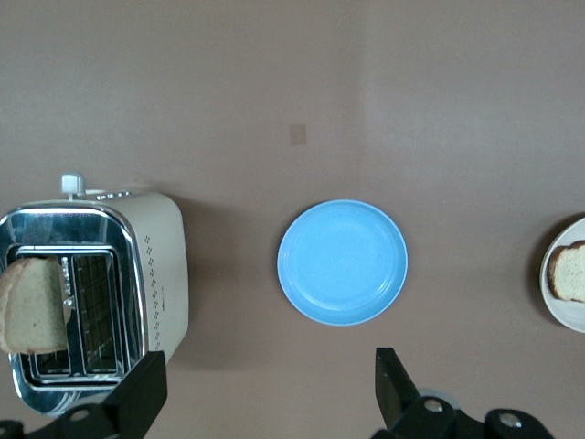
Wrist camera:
1. If each half of the frame held a separate inventory, which half's inventory, right or left, would be missing the toaster?
right
2. Should the camera pan left to bring the toaster to the centre of the shot?
yes
